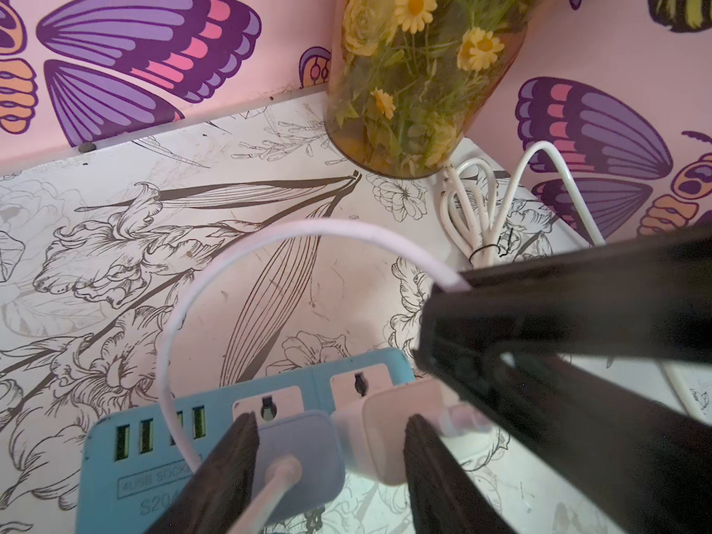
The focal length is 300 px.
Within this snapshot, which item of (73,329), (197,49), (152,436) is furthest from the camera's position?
(197,49)

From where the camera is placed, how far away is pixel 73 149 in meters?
0.241

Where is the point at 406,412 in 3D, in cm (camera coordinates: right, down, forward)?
(1.7, 4.8, 10.9)

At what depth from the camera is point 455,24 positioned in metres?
0.199

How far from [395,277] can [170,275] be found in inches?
6.50

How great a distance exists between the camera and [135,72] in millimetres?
242

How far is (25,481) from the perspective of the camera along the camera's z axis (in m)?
0.132

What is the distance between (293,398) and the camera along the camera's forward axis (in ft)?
0.499

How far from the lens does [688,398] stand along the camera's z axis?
0.249 meters

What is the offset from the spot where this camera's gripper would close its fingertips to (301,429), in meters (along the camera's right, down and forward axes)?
(-0.014, 0.011, 0.023)

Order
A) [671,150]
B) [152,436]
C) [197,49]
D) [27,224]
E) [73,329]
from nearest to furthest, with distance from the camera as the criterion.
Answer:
[152,436] → [73,329] → [27,224] → [197,49] → [671,150]

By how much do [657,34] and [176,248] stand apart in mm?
412

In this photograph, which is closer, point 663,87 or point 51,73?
point 51,73

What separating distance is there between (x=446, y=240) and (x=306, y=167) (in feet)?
0.473

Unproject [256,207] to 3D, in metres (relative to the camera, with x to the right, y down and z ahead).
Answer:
(-0.083, -0.046, 0.242)

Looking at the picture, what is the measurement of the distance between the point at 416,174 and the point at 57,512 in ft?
1.067

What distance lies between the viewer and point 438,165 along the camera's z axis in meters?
0.309

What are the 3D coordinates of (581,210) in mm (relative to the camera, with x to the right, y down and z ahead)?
(209, -50, 296)

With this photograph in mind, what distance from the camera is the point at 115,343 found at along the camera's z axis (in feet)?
0.553

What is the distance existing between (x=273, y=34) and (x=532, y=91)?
0.929 ft

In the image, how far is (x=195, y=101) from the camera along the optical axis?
11.56 inches

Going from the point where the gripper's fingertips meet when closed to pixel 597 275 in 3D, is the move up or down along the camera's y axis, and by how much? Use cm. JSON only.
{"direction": "up", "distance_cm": 4.7}

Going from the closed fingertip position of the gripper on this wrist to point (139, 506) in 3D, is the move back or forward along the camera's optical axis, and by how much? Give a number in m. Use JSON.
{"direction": "forward", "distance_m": 0.021}

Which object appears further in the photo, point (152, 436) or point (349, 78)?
point (349, 78)

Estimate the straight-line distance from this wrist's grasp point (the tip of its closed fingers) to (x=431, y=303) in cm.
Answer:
5.8

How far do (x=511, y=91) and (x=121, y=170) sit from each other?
0.404 meters

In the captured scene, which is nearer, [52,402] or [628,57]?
[52,402]
